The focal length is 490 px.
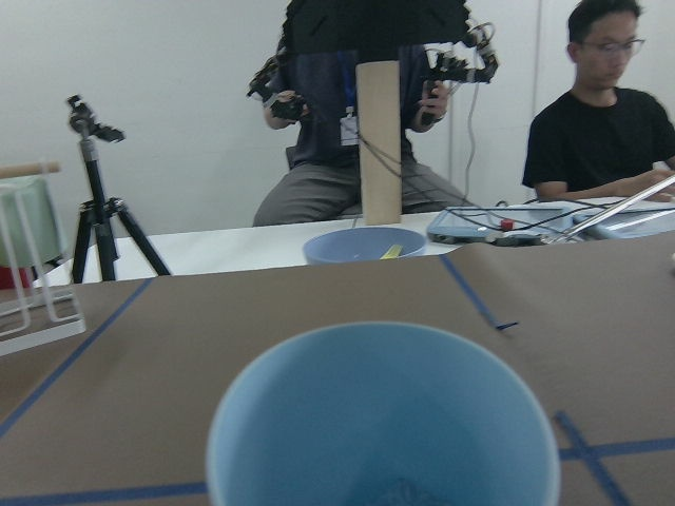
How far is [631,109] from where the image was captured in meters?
1.559

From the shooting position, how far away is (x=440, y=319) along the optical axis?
0.481 meters

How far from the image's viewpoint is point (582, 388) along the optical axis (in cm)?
35.7

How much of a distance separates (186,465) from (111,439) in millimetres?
70

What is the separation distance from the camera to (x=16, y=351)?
48.4 centimetres

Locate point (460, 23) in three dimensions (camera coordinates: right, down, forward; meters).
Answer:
(0.283, -0.538, 1.135)

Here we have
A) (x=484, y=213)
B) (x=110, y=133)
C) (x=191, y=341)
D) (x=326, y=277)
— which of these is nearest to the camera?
(x=191, y=341)

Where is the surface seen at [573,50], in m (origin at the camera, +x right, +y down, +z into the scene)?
(0.738, -0.647, 1.535)

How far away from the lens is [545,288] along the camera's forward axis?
0.535m

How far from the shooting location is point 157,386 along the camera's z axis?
404mm

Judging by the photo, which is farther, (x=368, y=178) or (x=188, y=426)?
(x=368, y=178)

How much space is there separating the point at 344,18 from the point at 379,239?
0.581 m

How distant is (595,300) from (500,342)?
0.137m

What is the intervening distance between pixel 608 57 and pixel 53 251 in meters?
1.556

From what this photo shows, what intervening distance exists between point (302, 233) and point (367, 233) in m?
0.392

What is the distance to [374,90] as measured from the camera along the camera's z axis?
3.849ft

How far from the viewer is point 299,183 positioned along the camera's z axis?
1497 mm

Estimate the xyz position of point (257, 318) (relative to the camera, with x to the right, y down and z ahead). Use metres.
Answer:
(-0.084, 0.066, 0.514)

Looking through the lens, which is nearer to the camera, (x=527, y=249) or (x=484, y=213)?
(x=527, y=249)

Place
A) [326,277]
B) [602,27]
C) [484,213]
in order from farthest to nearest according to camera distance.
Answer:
[602,27], [484,213], [326,277]

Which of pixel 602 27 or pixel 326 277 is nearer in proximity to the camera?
pixel 326 277

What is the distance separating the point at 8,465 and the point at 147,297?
29.1 cm

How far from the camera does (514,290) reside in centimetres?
53.5
